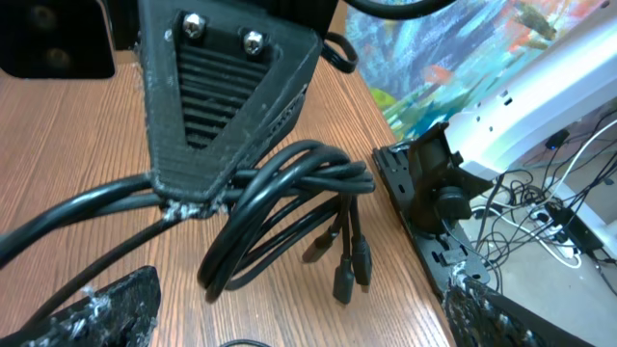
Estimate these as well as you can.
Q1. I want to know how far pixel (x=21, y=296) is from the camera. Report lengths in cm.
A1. Approximately 39.9 centimetres.

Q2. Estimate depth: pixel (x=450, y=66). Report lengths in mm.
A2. It's about 968 millimetres away.

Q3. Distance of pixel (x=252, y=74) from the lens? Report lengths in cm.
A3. It's about 11.0 centimetres away.

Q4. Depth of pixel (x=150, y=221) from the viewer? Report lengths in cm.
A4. The depth is 46.7 centimetres.

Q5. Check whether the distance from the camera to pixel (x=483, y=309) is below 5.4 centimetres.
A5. no

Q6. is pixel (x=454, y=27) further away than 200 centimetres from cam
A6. no

